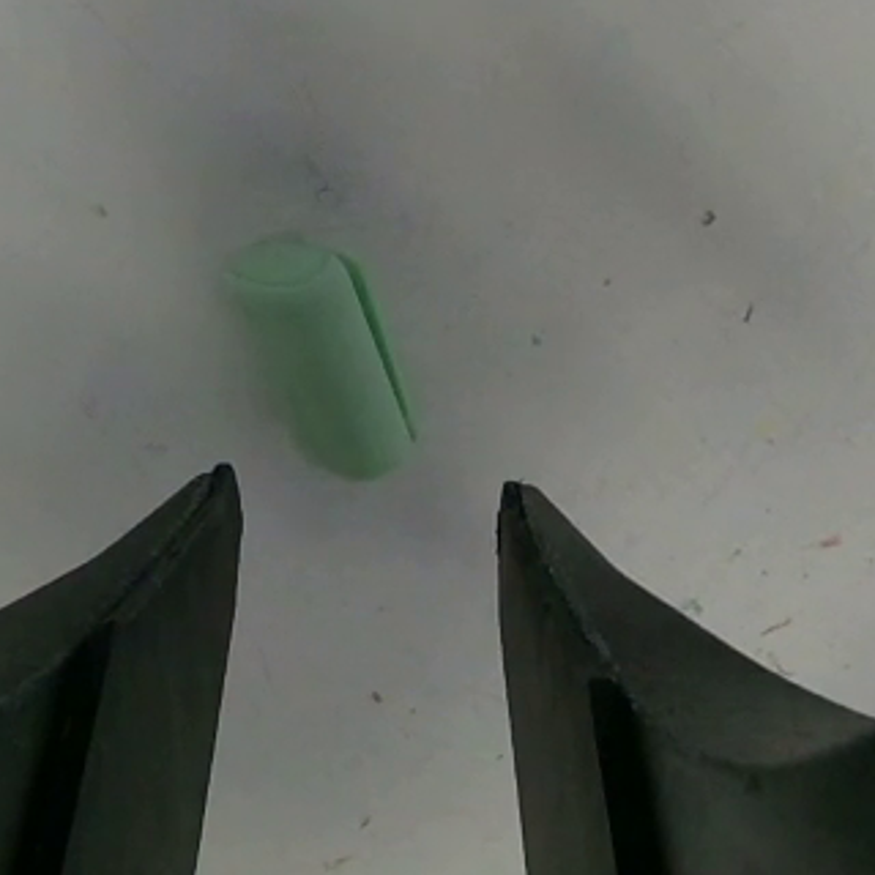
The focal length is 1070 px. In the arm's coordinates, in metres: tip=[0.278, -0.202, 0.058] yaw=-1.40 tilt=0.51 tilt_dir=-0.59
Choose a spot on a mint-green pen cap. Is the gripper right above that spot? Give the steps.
Mint-green pen cap: pixel (321, 354)
Going straight down, the gripper lands at: (307, 391)
Gap right in the picture ≈ 0.002 m
Gap up in the picture ≈ 0.007 m
Picture right, in the arm's axes = (cos(yaw), sin(yaw)) = (cos(-1.40), sin(-1.40)) = (0.170, -0.985)
Picture up, in the arm's axes = (-sin(yaw), cos(yaw)) = (0.985, 0.170)
Move = gap right × picture right + gap up × picture up = 0.002 × (0.170, -0.985) + 0.007 × (0.985, 0.170) = (0.007, -0.001) m
Target = tip + move = (0.278, -0.202) + (0.007, -0.001) = (0.285, -0.203) m
Distance to move = √(0.007² + (-0.001)²) = 0.007 m
Lined up (within 0.02 m)? 0.007 < 0.02, so yes
